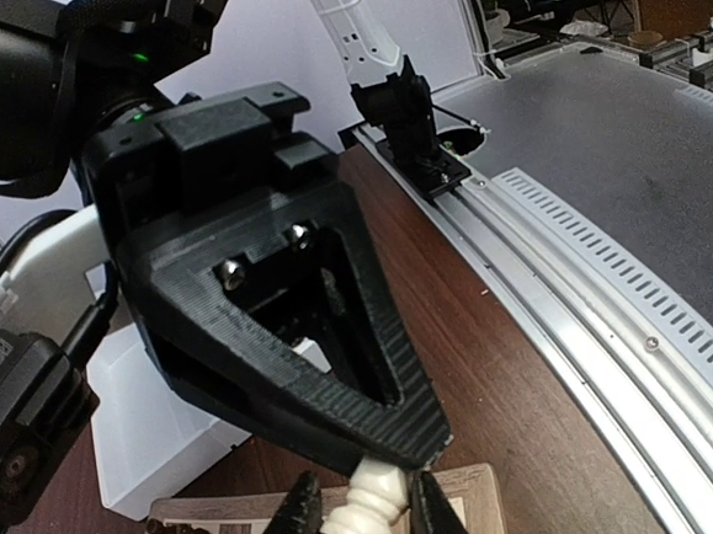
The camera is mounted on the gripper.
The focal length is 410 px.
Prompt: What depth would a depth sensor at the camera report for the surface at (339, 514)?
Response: Around 8.1 centimeters.

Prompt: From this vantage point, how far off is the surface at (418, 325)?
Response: Somewhere near 36.4 centimeters.

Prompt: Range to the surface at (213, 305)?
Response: I'd estimate 8.8 centimeters.

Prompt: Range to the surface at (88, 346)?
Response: Roughly 9.8 centimeters from the viewpoint.

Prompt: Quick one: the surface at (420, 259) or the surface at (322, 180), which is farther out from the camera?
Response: The surface at (420, 259) is more distant.

